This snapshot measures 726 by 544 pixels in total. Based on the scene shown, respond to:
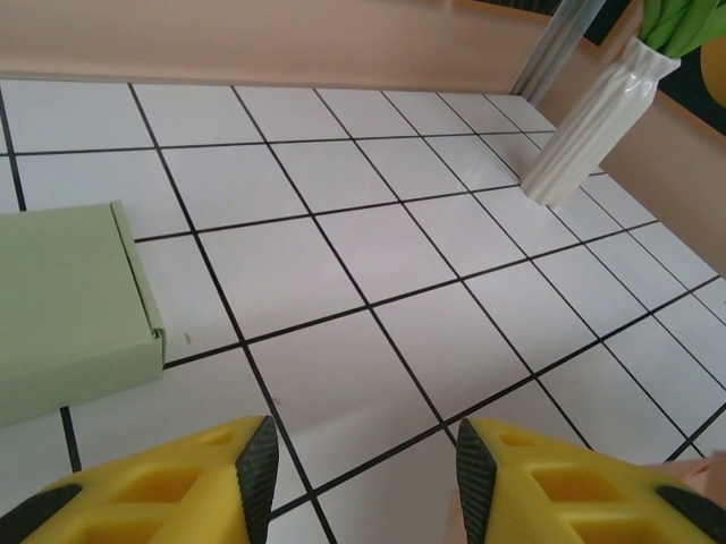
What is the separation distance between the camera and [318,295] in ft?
1.088

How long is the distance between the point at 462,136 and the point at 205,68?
0.315 m

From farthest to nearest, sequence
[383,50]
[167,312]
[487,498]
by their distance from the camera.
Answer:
[383,50]
[167,312]
[487,498]

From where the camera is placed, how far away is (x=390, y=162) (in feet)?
1.573

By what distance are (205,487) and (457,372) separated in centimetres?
28.3

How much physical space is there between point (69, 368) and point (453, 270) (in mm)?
295

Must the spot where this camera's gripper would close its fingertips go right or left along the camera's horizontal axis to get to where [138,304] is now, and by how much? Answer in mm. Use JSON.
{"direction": "left", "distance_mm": 118}

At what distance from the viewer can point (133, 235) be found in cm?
31.2

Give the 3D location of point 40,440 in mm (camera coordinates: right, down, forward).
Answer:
(-156, 81, 217)

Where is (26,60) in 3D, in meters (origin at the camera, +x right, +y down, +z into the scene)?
(-0.293, -0.188, 0.390)

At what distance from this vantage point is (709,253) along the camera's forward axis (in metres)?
0.603

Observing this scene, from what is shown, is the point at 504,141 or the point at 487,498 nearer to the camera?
the point at 487,498

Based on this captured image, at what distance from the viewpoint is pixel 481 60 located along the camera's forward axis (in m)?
0.688

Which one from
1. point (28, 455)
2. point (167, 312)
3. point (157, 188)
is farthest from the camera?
point (157, 188)

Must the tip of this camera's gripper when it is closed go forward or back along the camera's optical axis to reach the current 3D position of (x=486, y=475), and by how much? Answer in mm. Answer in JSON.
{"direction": "back", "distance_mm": 18}

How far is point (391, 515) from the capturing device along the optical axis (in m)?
0.248

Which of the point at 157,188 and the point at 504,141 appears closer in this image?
the point at 157,188

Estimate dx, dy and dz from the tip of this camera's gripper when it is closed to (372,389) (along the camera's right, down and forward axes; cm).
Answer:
(0.6, 4.1, 20.2)

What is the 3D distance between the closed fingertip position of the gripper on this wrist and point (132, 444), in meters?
0.188

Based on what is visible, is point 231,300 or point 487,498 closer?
point 487,498

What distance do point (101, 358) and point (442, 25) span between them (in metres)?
0.588

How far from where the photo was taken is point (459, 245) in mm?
427

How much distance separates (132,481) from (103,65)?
47.8cm

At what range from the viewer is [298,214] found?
1.247 feet

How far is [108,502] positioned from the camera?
0.198 feet

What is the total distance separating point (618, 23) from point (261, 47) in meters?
0.532

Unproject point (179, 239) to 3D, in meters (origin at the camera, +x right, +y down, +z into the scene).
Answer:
(-0.130, -0.025, 0.322)
